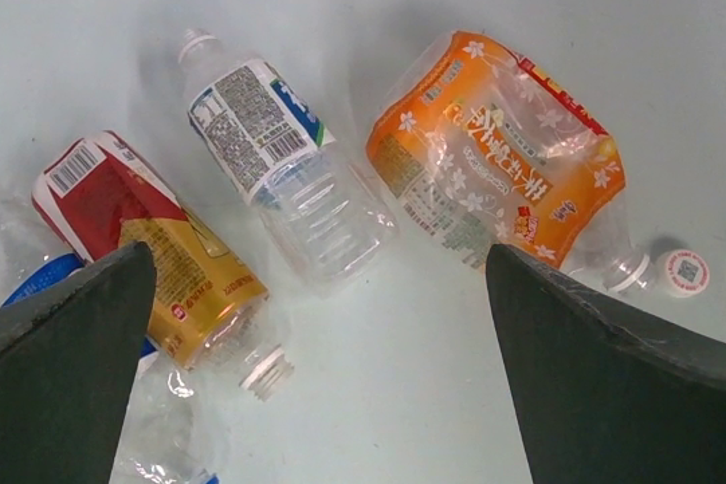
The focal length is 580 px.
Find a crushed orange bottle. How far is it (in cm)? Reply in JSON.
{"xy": [498, 168], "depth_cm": 35.2}
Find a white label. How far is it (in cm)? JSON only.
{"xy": [258, 128], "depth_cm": 33.7}
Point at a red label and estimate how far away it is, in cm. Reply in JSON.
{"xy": [104, 200], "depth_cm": 32.2}
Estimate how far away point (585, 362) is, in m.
0.09
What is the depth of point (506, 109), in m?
0.36
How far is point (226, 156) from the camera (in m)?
0.34
